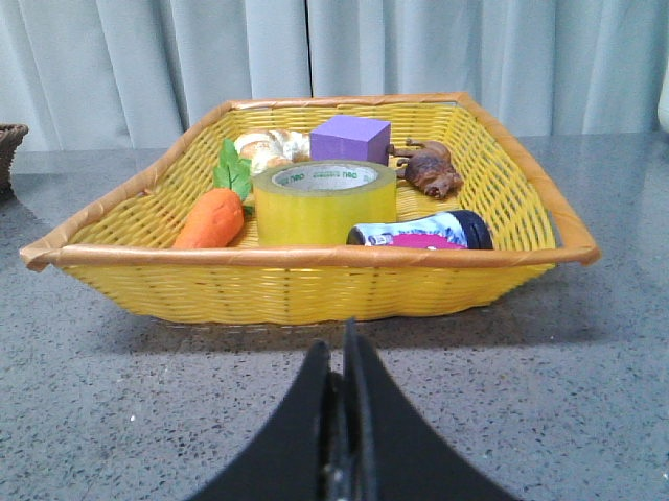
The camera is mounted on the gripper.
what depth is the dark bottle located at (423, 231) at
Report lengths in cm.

about 29.9 cm

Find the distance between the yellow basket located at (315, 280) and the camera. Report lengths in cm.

about 26.3 cm

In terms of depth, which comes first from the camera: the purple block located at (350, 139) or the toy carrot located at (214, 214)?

the toy carrot

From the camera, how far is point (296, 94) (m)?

about 0.738 m

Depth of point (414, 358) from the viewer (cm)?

about 27.4 cm

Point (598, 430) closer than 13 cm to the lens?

no

